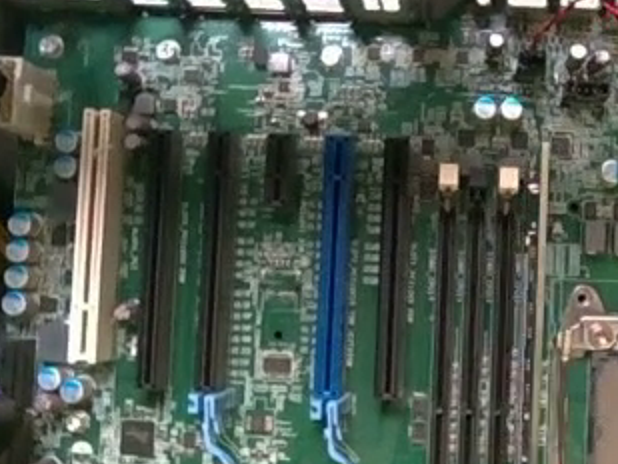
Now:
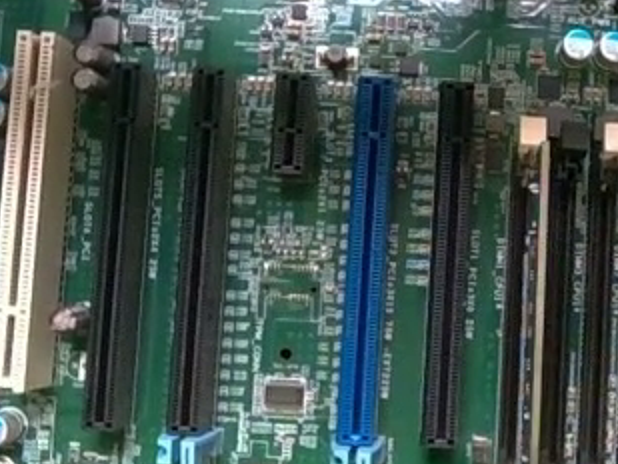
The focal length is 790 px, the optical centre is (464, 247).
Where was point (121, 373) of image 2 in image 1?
[161, 349]
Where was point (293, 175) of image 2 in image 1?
[280, 206]
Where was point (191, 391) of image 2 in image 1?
[211, 361]
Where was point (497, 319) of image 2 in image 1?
[429, 308]
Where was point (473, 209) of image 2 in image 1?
[411, 228]
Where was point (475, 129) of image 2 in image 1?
[412, 169]
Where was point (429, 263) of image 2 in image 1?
[379, 268]
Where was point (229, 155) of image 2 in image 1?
[234, 192]
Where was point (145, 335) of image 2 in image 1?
[177, 322]
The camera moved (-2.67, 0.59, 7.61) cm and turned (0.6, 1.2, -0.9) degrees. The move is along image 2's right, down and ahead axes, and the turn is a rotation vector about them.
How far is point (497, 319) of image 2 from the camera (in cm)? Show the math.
Same point in image 1: (429, 308)
Lens distortion: small
Without the rotation = (429, 308) rotated by (-0.6, -1.2, 0.9) degrees = (411, 316)
Shift in x = 411 - 497 = -86 px
Pixels from centre = 411 - 464 = -53 px
Depth = (focal length * move right - pixels from centre * move ahead) / shift = (790 * (-2.67) - (-53) * 7.61) / (-86) = (-2109.3 - (-403.33)) / (-86) = -1705.97 / (-86) = 19.8 cm
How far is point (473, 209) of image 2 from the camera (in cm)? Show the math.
Same point in image 1: (411, 228)
Lens distortion: small
Without the rotation = (411, 228) rotated by (-0.6, -1.2, 0.9) degrees = (395, 235)
Shift in x = 395 - 473 = -78 px
Pixels from centre = 395 - 464 = -69 px
Depth = (focal length * move right - pixels from centre * move ahead) / shift = (790 * (-2.67) - (-69) * 7.61) / (-78) = (-2109.3 - (-525.09)) / (-78) = -1584.21 / (-78) = 20.3 cm
